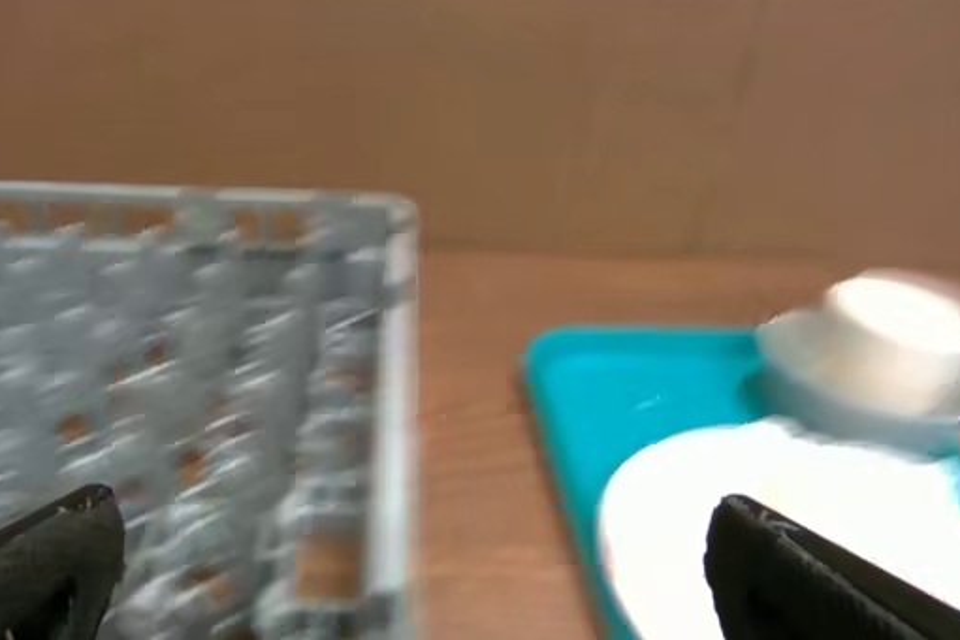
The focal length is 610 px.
**Question:** how much to nudge the hand left or right for the teal tray at (639, 384)
A) 6.1 inches right B) 6.1 inches left
**Answer:** A) 6.1 inches right

**Question:** How far forward along the tool axis does the teal tray at (639, 384) sit relative to the gripper's fingertips?
A) 11.3 inches B) 24.2 inches
**Answer:** A) 11.3 inches

